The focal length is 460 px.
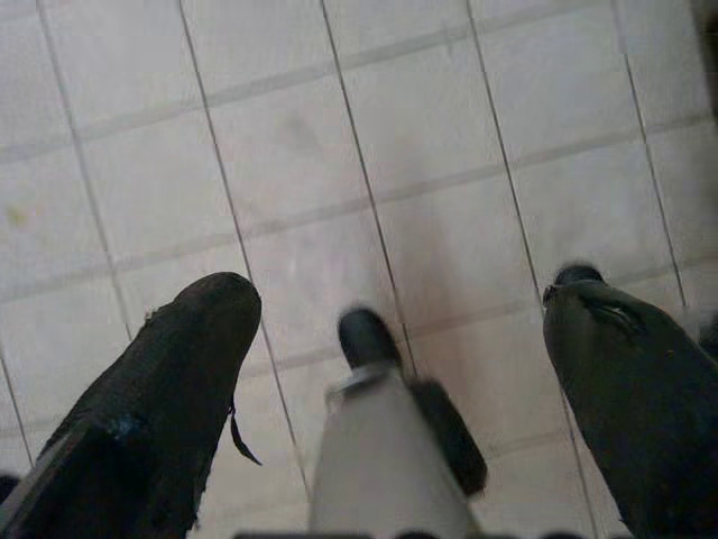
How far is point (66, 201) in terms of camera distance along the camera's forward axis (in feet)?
2.153

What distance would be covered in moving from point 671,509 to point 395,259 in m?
0.585

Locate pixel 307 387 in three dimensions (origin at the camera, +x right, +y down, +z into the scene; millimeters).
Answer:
(-78, 171, 655)

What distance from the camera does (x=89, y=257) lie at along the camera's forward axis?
66.3cm

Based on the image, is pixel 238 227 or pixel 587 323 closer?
pixel 587 323

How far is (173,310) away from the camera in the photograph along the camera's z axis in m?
0.080

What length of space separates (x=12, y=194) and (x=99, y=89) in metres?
0.199

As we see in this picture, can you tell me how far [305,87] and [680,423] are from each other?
65.7 centimetres

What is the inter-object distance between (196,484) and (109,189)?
27.01 inches

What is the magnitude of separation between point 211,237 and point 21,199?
0.286m

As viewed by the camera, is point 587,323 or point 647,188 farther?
point 647,188

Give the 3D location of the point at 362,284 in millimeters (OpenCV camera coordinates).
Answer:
(1, 23, 648)

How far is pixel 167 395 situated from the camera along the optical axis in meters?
0.064

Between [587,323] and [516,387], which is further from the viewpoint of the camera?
[516,387]

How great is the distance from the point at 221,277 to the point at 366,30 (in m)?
0.640

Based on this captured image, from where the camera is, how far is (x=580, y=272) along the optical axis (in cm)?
61.9

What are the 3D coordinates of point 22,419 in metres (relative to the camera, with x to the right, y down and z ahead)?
(-0.502, 0.223, 0.672)

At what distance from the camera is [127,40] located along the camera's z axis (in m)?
0.645

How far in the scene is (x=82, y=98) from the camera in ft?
2.130

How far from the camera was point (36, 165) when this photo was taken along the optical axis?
65.7cm

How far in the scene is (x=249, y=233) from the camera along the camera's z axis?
650mm
